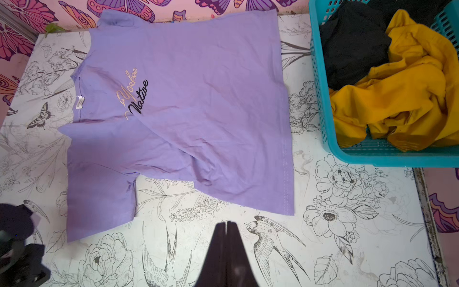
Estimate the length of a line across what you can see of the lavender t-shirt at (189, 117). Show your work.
Real size ≈ 63.9 cm
Opposite edges: (61, 127), (288, 110)
Size in pixels = √((288 - 61)² + (127 - 110)²) = 228 px
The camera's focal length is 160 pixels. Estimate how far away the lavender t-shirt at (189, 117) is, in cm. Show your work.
Depth = focal length × real size / size in pixels = 160 × 63.9 / 228 = 44.8 cm
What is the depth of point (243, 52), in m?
0.46
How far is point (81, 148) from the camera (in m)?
0.45
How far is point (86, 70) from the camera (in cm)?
51.2
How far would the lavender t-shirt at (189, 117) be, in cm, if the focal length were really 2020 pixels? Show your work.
Depth = focal length × real size / size in pixels = 2020 × 63.9 / 228 = 566.1 cm
